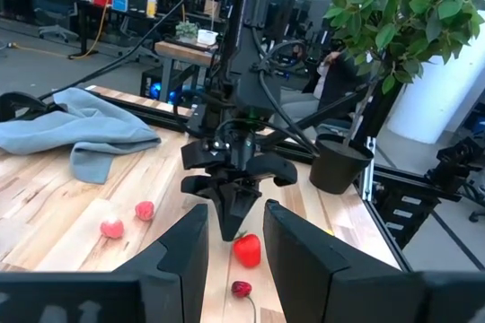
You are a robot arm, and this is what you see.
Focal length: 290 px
distance from fingertips to the red strawberry at (x=247, y=249)?
It's 0.301 m.

